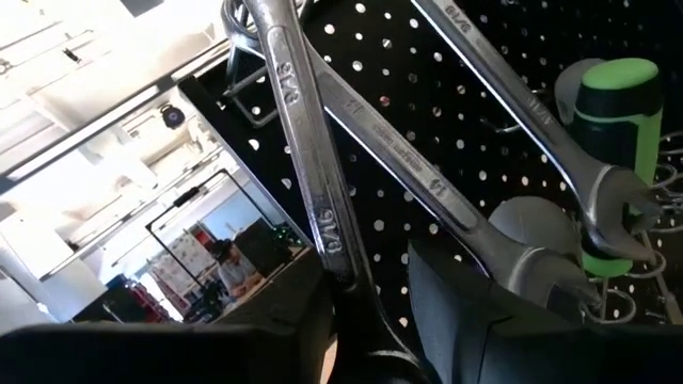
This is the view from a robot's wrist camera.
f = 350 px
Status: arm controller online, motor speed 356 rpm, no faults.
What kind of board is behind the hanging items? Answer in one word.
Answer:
Pegboard
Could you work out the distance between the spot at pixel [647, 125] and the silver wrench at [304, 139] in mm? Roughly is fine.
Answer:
127 mm
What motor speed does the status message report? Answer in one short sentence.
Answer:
The reported motor speed is 356 rpm.
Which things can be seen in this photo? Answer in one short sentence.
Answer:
There are three wrenches, a black pegboard with metal hooks, a green and black object, and a person in the background.
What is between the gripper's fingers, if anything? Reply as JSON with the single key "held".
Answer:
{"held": "wrench"}
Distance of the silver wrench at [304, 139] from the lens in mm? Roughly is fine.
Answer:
87 mm
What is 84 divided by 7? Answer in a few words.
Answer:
It is 12.
